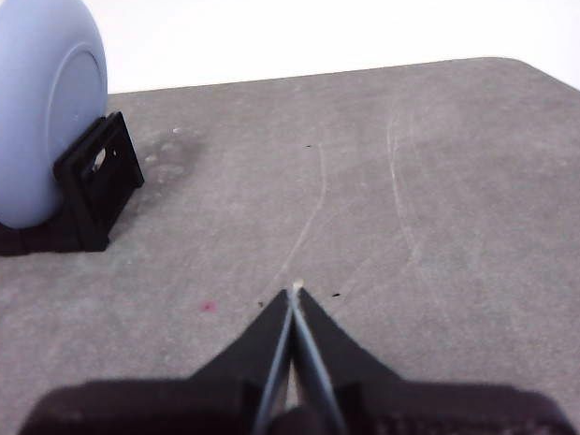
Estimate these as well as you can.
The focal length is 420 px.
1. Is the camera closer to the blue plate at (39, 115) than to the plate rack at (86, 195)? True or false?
true
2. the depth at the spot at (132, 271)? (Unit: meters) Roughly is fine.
Looks like 0.33 m.
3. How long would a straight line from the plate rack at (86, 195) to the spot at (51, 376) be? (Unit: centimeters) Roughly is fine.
~14 cm
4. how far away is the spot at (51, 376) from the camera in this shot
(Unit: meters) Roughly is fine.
0.25 m, roughly.
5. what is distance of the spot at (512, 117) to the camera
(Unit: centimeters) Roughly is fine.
49 cm from the camera.
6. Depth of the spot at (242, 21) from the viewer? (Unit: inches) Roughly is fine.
The depth is 26 in.
